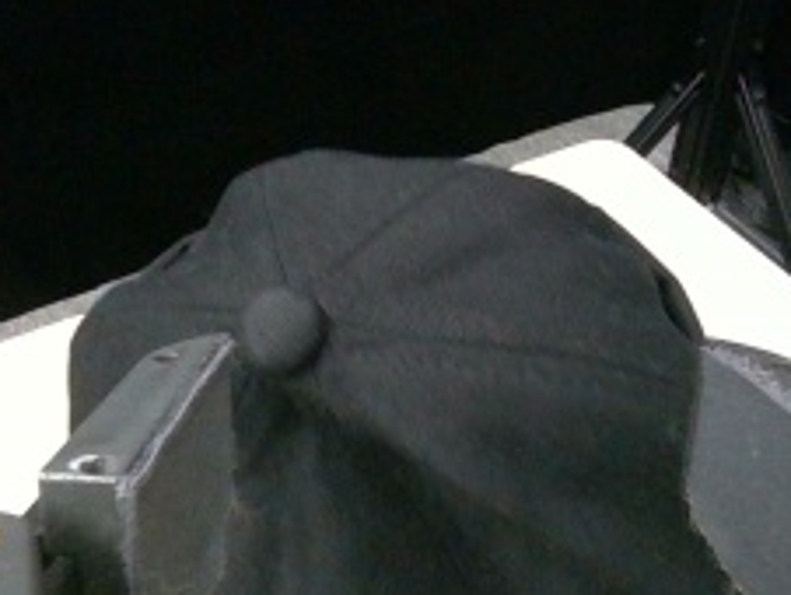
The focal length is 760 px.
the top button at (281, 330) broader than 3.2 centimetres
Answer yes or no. No.
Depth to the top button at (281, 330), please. 13.9 centimetres.
